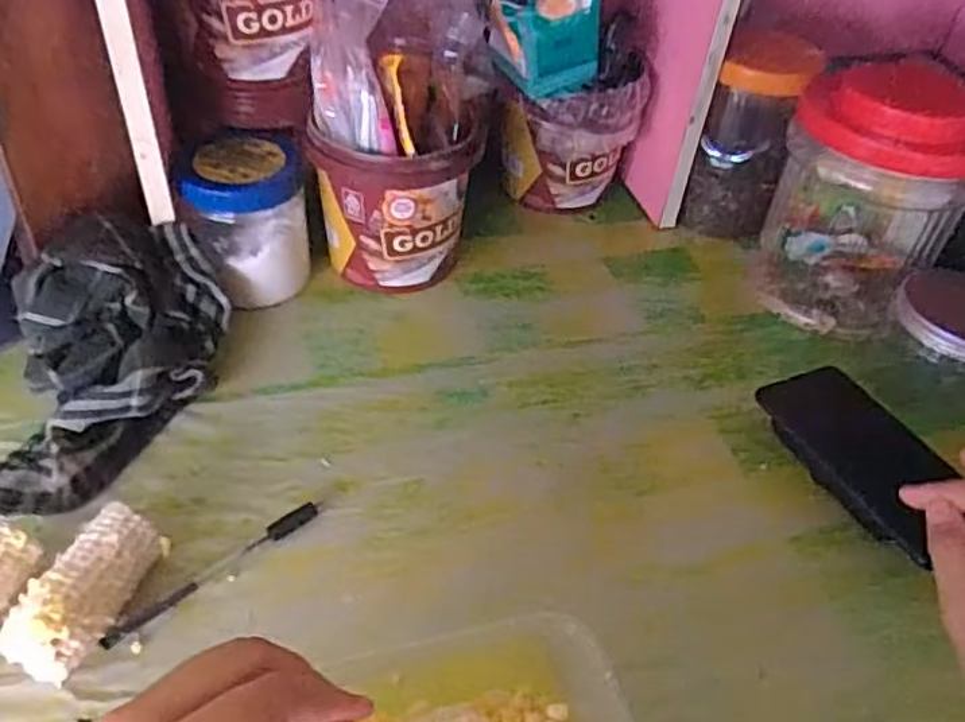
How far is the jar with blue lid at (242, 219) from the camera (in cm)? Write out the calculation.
Opposite edges: (244, 129), (244, 309)
Actual span across the line of sight ≈ 13.7 cm
Span in pixels = 309 - 129 = 180 px
Focal length ≈ 790 px
Distance = focal length · actual span / span in pixels = 790 · 13.7 / 180 = 60.1 cm
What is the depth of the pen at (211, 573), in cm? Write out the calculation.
Opposite edges: (99, 643), (320, 503)
Actual span across the line of sight ≈ 14.4 cm
Span in pixels = √((320 - 99)² + (643 - 503)²) = 262 px
Distance = focal length · actual span / span in pixels = 790 · 14.4 / 262 = 43.4 cm
